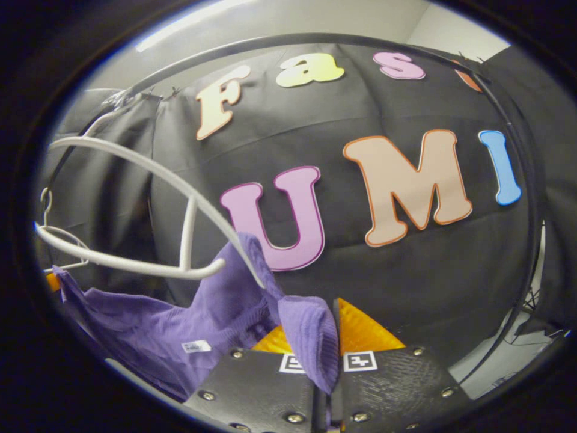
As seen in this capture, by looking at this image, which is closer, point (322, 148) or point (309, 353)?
point (309, 353)

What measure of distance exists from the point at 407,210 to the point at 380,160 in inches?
6.09

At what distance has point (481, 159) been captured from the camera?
333 mm

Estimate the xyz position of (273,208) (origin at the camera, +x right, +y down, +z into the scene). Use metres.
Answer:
(-0.039, -0.024, 0.504)

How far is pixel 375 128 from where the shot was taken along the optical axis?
41.7 cm

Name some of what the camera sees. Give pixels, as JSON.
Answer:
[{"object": "white hanger", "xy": [187, 233]}, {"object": "rack", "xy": [532, 240]}, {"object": "garment", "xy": [180, 318]}]

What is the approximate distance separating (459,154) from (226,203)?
0.70 m

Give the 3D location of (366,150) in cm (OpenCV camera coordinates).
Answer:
(18.0, -18.1, 40.5)

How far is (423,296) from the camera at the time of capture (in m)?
0.39

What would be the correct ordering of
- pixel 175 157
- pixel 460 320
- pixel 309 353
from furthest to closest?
pixel 175 157 → pixel 460 320 → pixel 309 353

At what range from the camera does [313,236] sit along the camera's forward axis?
47.3 centimetres

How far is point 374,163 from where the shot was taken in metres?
0.41

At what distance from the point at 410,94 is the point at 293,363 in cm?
71.4

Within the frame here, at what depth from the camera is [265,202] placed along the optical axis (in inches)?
20.08

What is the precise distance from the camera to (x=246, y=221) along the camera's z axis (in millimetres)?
522

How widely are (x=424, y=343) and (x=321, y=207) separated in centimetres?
60.1

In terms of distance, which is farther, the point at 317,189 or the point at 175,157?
the point at 175,157

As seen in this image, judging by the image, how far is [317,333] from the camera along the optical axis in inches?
3.01
